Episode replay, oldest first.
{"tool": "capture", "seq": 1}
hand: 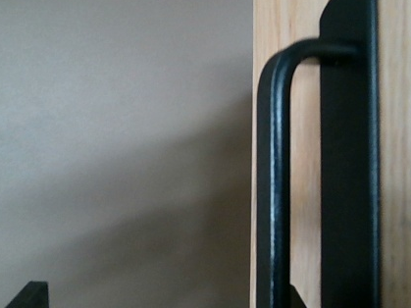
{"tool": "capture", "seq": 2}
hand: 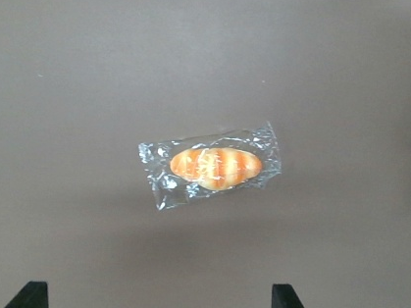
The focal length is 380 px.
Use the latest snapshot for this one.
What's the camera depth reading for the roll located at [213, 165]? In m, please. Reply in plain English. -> It's roughly 0.567 m from the lens.
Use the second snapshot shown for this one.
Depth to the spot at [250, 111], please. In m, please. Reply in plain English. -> Estimated at 0.580 m.
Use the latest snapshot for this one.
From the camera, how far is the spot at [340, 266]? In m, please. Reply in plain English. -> Around 0.617 m.
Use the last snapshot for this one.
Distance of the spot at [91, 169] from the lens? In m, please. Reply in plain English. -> About 0.580 m from the camera.
